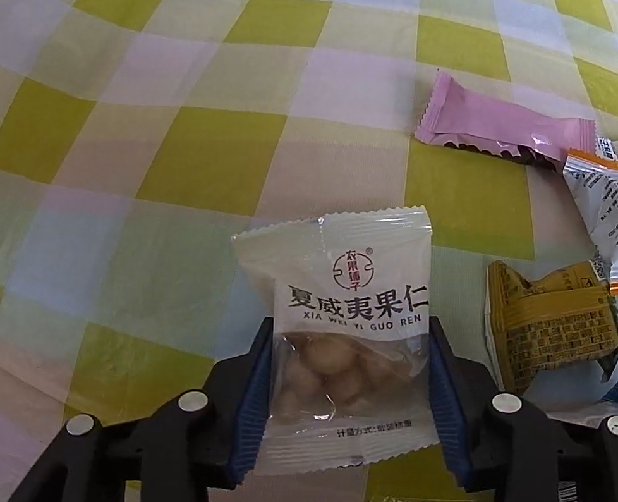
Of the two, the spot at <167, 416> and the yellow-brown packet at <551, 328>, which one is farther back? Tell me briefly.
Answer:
That's the yellow-brown packet at <551, 328>.
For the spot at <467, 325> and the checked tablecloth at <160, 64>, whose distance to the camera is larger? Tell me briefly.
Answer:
The checked tablecloth at <160, 64>, I'd say.
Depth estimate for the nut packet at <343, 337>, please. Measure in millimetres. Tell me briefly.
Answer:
That's 111 mm.
